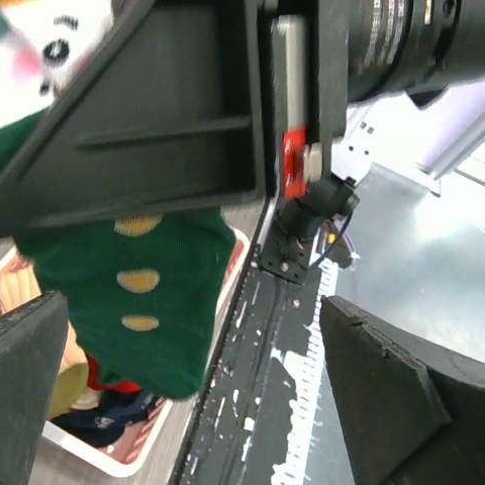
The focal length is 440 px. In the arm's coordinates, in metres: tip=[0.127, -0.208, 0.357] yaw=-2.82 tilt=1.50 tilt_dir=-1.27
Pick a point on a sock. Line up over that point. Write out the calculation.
Sock: at (134, 270)
Going straight down, the gripper lands at: (102, 458)
Error right in the image ≈ -0.017 m (as if seen from straight overhead; perspective puts the point's pixel right of the landing spot)
Error up in the image ≈ 0.021 m
Image right, in the arm's axes = (cos(yaw), sin(yaw)) = (cos(-2.82), sin(-2.82)) = (-0.949, -0.316)
Image up, in the arm's axes = (-sin(yaw), cos(yaw)) = (0.316, -0.949)
Move = error right · image right + error up · image up = -0.017 · (-0.949, -0.316) + 0.021 · (0.316, -0.949) = (0.023, -0.015) m
Target = tip + move = (0.127, -0.208) + (0.023, -0.015) = (0.150, -0.223) m
Distance to move = √(0.023² + (-0.015)²) = 0.027 m
Lined up before the move (within 0.02 m)? 0.027 ≥ 0.02, so no
